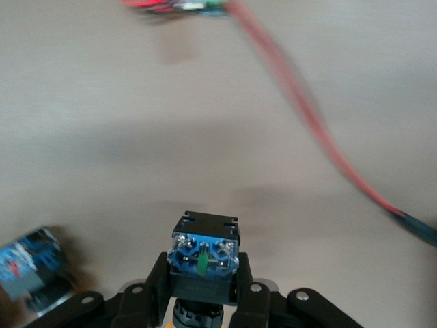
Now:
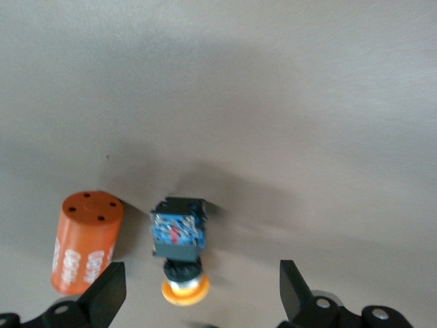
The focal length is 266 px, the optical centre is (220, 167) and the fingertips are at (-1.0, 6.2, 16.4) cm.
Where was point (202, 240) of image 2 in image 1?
[50, 260]
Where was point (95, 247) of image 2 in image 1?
out of view
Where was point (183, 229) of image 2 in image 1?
[16, 259]
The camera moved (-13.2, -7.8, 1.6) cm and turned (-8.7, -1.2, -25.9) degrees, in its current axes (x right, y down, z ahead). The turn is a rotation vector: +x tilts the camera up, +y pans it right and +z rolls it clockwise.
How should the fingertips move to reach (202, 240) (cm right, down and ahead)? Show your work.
Same point in image 1: (50, 260)
Lens distortion: small
With the camera's turn undone = (50, 260) rotated by (8.7, 1.2, 25.9) degrees = (47, 139)
Parallax in x = 47 − 202 = -155 px
Pixels from centre = 47 − 220 = -173 px
Depth = (focal length × move right − pixels from centre × move ahead) / parallax = (266 × (-13.2) − (-173) × 1.6) / (-155) = (-3511.2 − (-276.8)) / (-155) = -3234.4 / (-155) = 20.9 cm
Right of the camera = (x − centre x) × depth / focal length = (202 − 220) × 20.9 / 266 = -1.4 cm
Down from the camera = (y − centre y) × depth / focal length = (240 − 167) × 20.9 / 266 = 5.7 cm
From the fingertips = (right, down, depth) − fingertips = (-1.4, 5.7, 20.9) − (-1.0, 6.2, 16.4) = (-0.4, -0.5, 4.5) cm
Would the fingertips close on that exact spot? no
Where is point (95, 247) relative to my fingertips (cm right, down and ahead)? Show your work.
Same point in image 1: out of view, so can't triangulate
Estimated depth ≈ 20.7 cm
Right of the camera ≈ -9.9 cm
Down from the camera ≈ 6.3 cm
From the fingertips = (right, down, depth) − fingertips = (-9.9, 6.3, 20.7) − (-1.0, 6.2, 16.4) = (-8.9, 0.1, 4.3) cm
Would the fingertips close on that exact spot? no
